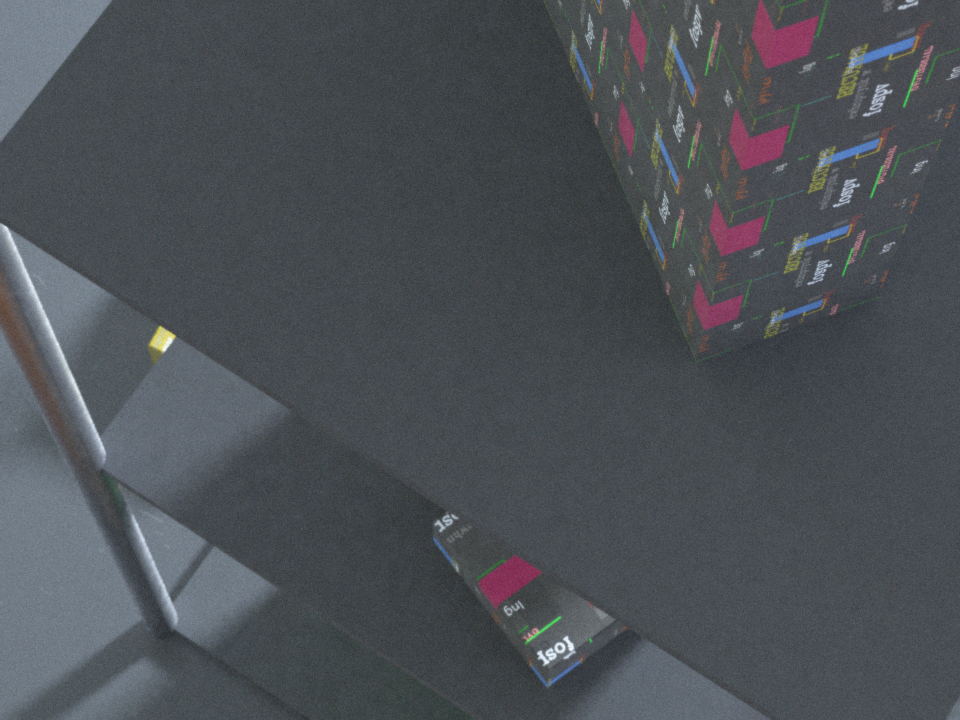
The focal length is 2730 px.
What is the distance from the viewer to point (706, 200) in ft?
2.238

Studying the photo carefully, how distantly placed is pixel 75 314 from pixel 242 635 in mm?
184

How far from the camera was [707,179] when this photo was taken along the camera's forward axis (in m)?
0.673

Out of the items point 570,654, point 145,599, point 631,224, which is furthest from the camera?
point 145,599

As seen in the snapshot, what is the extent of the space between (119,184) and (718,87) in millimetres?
222

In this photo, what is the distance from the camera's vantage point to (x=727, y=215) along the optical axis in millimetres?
665

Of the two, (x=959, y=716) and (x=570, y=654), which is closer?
(x=570, y=654)

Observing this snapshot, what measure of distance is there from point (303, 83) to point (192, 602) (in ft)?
1.748

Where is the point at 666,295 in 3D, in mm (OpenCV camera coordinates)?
(53, -18, 773)

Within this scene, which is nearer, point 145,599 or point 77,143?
point 77,143

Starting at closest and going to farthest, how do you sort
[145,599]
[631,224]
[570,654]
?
[631,224]
[570,654]
[145,599]

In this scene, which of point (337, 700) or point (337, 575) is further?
point (337, 700)

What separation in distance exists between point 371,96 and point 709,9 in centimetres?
19.9

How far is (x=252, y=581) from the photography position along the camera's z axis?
128.6cm

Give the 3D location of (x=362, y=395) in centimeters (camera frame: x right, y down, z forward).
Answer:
(-3.3, 1.0, 76.3)

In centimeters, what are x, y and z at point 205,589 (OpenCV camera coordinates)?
(-12.9, 10.8, 128.5)

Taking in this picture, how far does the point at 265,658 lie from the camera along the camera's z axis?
50.17 inches

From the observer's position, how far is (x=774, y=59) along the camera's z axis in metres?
0.579

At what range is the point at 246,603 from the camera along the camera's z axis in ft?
4.209

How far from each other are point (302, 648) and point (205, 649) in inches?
1.78

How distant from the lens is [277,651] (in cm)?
127.5

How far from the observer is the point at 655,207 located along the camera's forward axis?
747mm

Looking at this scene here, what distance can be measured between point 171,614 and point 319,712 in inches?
3.24
